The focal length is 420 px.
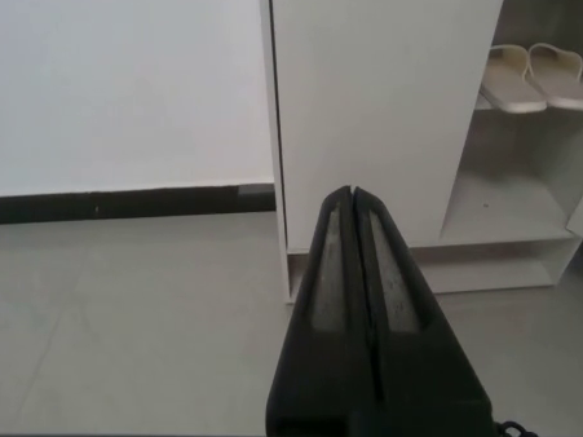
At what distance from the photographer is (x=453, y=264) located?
88.0cm

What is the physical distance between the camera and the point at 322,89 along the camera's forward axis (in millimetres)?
528

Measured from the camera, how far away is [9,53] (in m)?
0.796

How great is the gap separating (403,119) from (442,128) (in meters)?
0.061

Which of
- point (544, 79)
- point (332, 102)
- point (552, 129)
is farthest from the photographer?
point (552, 129)

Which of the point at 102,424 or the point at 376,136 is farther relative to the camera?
the point at 102,424

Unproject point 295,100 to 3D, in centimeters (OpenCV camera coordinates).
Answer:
(0.6, -14.9, 53.4)

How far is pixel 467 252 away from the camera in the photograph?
2.950ft

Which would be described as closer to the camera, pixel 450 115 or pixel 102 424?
pixel 450 115

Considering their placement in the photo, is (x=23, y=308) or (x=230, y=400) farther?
(x=23, y=308)

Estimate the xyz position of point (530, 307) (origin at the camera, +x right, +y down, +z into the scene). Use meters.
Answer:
(0.488, 0.180, 0.826)

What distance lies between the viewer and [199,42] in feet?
2.590

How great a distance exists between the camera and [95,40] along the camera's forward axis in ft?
2.575

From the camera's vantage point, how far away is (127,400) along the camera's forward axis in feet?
2.457

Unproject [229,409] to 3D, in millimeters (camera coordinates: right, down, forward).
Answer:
(-104, 327, 728)

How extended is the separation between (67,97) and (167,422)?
636 mm

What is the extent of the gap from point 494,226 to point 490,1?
0.429 m

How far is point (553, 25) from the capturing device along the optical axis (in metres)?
0.780

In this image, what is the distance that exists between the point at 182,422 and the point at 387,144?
56.3 cm

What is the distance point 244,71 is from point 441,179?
0.435 meters

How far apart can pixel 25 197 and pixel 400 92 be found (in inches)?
34.67

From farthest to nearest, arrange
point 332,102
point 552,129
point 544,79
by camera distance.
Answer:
point 552,129
point 544,79
point 332,102

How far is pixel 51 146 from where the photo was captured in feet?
3.025
